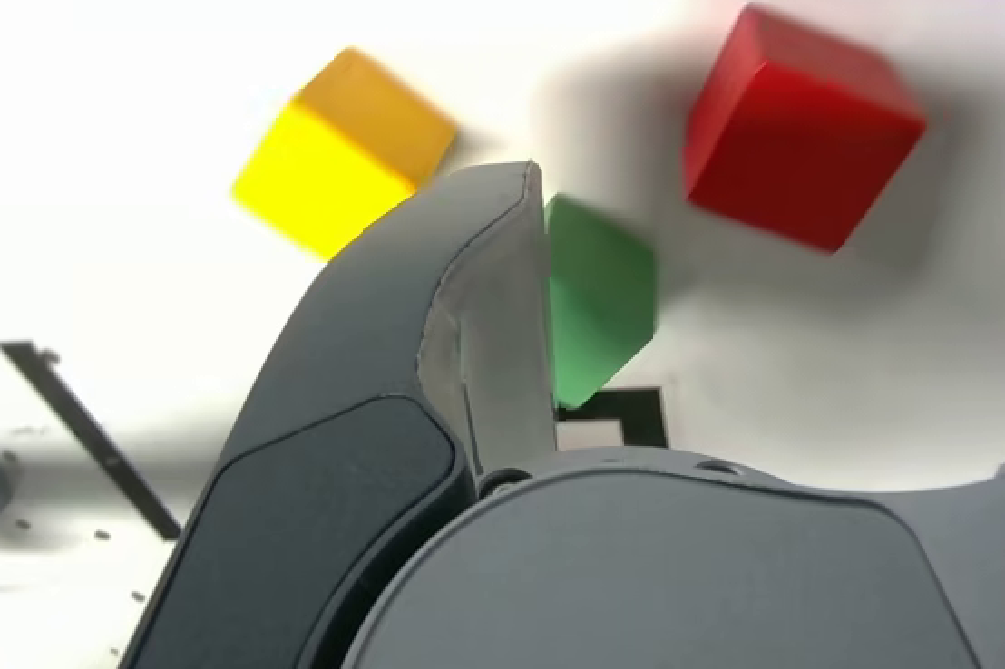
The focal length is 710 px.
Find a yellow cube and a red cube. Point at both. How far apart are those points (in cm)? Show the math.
Yellow cube: pixel (358, 142), depth ≈ 18.0 cm
Red cube: pixel (804, 120), depth ≈ 15.7 cm
Offset in the image plane ≈ 10.5 cm
Depth offset = 18.0 - 15.7 = 2.3 cm
Distance = √(offset in the image plane² + depth offset²) = √(10.5² + 2.3²) = 10.7 cm
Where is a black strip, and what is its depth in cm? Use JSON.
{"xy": [26, 359], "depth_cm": 31.7}
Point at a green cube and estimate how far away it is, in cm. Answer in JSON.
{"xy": [603, 280], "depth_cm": 20.4}
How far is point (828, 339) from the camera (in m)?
0.240
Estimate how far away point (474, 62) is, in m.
0.202
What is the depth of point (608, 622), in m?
0.051
